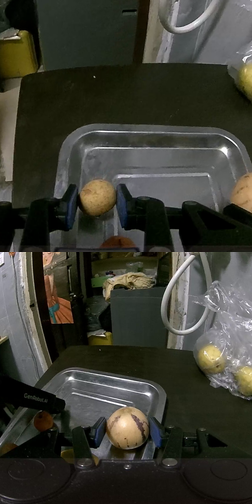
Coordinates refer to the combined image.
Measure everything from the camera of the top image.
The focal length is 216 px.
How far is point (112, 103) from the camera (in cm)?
26.6
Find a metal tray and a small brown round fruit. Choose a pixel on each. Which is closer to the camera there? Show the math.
Metal tray: pixel (153, 136), depth ≈ 22.0 cm
Small brown round fruit: pixel (97, 197), depth ≈ 13.5 cm
Depths: 13.5 < 22.0
Answer: small brown round fruit
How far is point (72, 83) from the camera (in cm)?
29.0
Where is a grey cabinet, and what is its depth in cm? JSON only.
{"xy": [86, 11], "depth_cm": 81.1}
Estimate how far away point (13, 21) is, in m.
1.19
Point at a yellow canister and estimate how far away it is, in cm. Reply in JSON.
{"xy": [14, 54], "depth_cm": 131.8}
